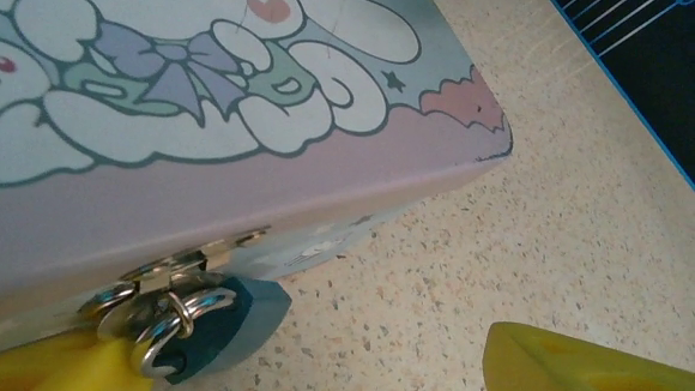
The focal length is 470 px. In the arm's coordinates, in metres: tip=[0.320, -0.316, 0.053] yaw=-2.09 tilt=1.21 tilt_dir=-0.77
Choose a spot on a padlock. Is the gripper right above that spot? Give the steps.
Padlock: pixel (210, 334)
Spot straight below the gripper: (229, 387)
Error right in the image ≈ -0.021 m
Error up in the image ≈ 0.000 m
Image right, in the arm's axes = (cos(yaw), sin(yaw)) = (cos(-2.09), sin(-2.09)) = (-0.496, -0.868)
Image up, in the arm's axes = (-sin(yaw), cos(yaw)) = (0.868, -0.496)
Move = error right × image right + error up × image up = -0.021 × (-0.496, -0.868) + 0.000 × (0.868, -0.496) = (0.010, 0.018) m
New position = tip + move = (0.320, -0.316) + (0.010, 0.018) = (0.330, -0.298) m
Length of the move = √(0.010² + 0.018²) = 0.021 m
Lined up (within 0.02 m)? 0.021 ≥ 0.02, so no
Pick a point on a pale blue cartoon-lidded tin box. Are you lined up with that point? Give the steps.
Pale blue cartoon-lidded tin box: pixel (168, 67)
Spot straight below the gripper: (229, 387)
Error right in the image ≈ -0.047 m
Error up in the image ≈ 0.018 m
Image right, in the arm's axes = (cos(yaw), sin(yaw)) = (cos(-2.09), sin(-2.09)) = (-0.496, -0.868)
Image up, in the arm's axes = (-sin(yaw), cos(yaw)) = (0.868, -0.496)
Move = error right × image right + error up × image up = -0.047 × (-0.496, -0.868) + 0.018 × (0.868, -0.496) = (0.039, 0.032) m
New position = tip + move = (0.320, -0.316) + (0.039, 0.032) = (0.359, -0.284) m
Length of the move = √(0.039² + 0.032²) = 0.050 m
Lined up (within 0.02 m)? 0.050 ≥ 0.02, so no
